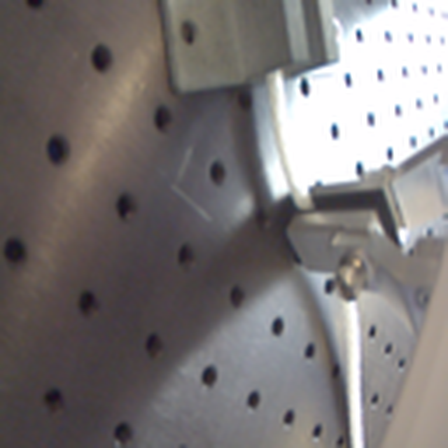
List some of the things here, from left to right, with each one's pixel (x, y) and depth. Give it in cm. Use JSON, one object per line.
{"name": "grey metal bracket", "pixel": [211, 43], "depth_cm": 12.0}
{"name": "metal rod", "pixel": [274, 82], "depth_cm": 12.7}
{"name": "metal rod", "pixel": [355, 386], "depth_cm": 16.9}

